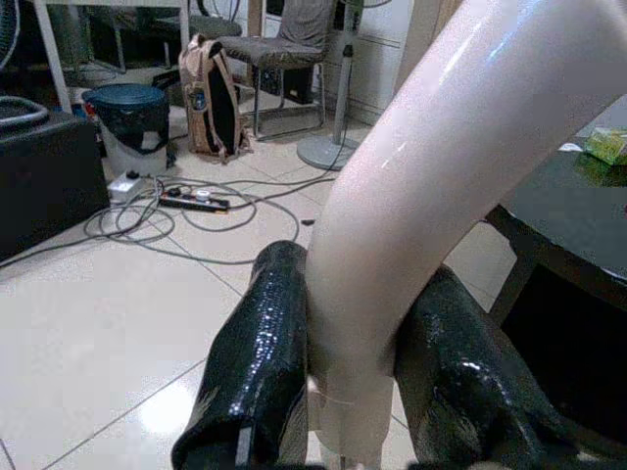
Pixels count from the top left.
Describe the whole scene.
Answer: A large, glossy, pale curved object is held between two shiny black gripper fingers in the foreground. Behind it is a room with a light tiled floor, where cables and a power strip lie tangled. A lidded bucket, a backpack and a chair stand further back, and a dark table is on the right.
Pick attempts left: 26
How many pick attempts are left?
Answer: 26 attempts
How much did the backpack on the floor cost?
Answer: Can't tell from the photo.
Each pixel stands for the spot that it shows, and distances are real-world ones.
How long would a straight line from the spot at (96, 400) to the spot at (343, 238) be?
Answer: 85.6 centimetres
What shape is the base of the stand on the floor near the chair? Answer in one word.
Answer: Round
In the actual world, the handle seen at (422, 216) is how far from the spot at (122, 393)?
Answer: 85.8 centimetres
